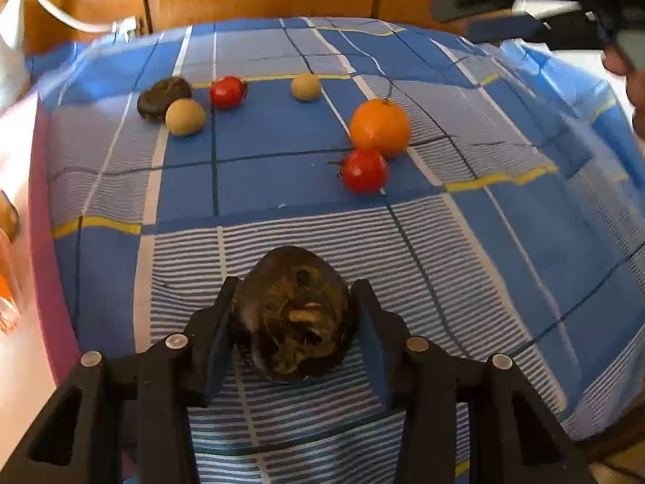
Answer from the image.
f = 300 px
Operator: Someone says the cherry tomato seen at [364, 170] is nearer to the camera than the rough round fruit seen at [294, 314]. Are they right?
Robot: no
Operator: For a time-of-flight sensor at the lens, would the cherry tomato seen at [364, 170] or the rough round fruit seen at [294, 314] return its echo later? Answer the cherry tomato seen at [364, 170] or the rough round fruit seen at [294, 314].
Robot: the cherry tomato
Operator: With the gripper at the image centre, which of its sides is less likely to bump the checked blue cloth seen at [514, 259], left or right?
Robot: left
